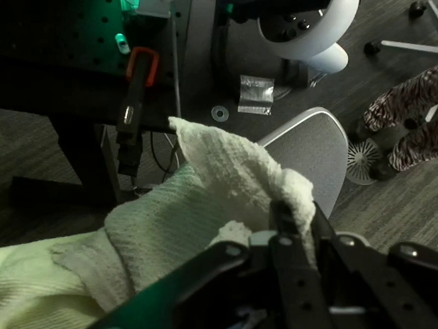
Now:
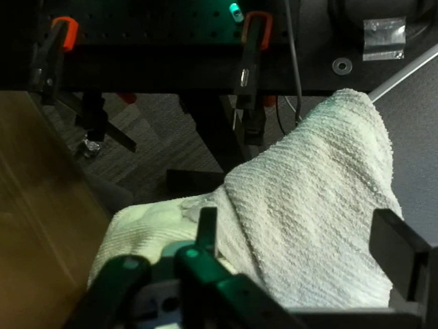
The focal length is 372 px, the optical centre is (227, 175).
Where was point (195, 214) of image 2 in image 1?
[70, 260]
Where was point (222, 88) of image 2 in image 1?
[100, 118]
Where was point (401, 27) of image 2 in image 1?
[270, 87]
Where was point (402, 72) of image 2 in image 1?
[272, 135]
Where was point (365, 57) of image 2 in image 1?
[239, 109]
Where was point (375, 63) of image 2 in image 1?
[248, 115]
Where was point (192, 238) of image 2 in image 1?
[69, 291]
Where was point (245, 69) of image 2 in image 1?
[130, 107]
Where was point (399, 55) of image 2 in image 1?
[267, 112]
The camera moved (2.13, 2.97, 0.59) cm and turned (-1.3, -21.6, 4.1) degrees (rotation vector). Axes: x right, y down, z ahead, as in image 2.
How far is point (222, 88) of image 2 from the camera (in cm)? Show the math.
Match in image 1: (100, 118)
Lens distortion: small
With the camera's turn undone = (100, 118) rotated by (1.3, 21.6, -4.1) degrees = (241, 116)
Shift in y = 116 − 88 = 28 px
Pixels from centre = 116 − 175 = -59 px
Depth = (focal length × move down − pixels from centre × move ahead) ÷ shift = (372 × 2.97 − (-59) × 0.59) ÷ 28 = (1104.84 − (-34.81)) ÷ 28 = 1139.65 ÷ 28 = 40.7 cm
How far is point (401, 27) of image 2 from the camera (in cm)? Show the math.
Match in image 1: (270, 87)
Lens distortion: small
With the camera's turn undone = (270, 87) rotated by (1.3, 21.6, -4.1) degrees = (419, 58)
Shift in y = 58 − 27 = 31 px
Pixels from centre = 58 − 175 = -117 px
Depth = (focal length × move down − pixels from centre × move ahead) ÷ shift = (372 × 2.97 − (-117) × 0.59) ÷ 31 = (1104.84 − (-69.03)) ÷ 31 = 1173.87 ÷ 31 = 37.9 cm
